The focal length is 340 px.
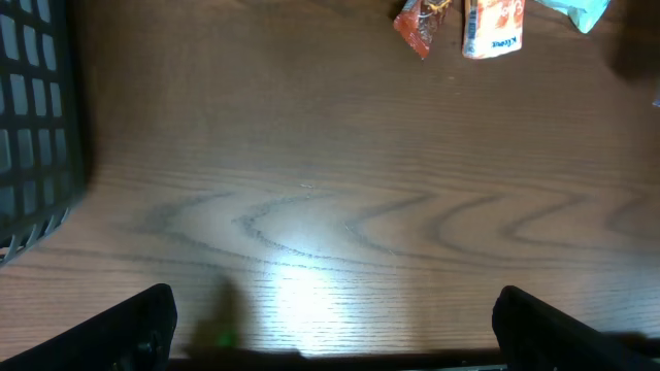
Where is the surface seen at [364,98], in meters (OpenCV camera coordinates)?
(0.035, -0.092, 0.352)

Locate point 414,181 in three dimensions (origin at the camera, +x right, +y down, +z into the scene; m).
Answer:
(0.092, -0.005, 0.376)

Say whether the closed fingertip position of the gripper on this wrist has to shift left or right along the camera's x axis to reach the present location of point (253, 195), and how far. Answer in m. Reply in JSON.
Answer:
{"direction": "left", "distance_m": 0.082}

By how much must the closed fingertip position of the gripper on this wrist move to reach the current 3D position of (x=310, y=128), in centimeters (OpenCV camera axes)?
(-2.1, -9.4, 25.5)

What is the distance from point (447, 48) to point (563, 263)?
30.6 cm

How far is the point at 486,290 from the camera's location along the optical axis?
1.359ft

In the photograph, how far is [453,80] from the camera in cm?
36.1

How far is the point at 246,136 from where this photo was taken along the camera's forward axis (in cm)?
34.3

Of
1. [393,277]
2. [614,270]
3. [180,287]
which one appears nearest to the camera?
[180,287]

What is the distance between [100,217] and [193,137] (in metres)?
0.126

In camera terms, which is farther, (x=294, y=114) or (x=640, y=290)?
(x=640, y=290)

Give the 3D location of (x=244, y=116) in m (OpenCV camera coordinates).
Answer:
(-0.088, -0.070, 0.339)

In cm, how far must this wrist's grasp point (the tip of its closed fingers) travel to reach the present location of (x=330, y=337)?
33.5

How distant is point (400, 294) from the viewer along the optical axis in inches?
15.72

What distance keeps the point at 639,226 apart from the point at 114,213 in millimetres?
625

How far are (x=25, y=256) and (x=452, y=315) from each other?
475 millimetres

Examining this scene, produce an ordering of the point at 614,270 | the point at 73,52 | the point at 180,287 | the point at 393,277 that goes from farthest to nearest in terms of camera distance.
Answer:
1. the point at 614,270
2. the point at 393,277
3. the point at 180,287
4. the point at 73,52

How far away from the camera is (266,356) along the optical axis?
390mm

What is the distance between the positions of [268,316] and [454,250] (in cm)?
23.0

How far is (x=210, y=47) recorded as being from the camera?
0.324 m

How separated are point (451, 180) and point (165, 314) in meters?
0.345

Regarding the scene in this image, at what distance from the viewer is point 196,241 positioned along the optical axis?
356mm

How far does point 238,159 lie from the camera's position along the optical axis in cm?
34.6

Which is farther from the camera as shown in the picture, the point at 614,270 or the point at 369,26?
the point at 614,270

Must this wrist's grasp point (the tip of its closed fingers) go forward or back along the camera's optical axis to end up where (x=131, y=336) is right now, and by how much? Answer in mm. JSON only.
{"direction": "back", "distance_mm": 19}

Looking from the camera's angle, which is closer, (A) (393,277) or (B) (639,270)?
(A) (393,277)

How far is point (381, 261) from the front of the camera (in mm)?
388
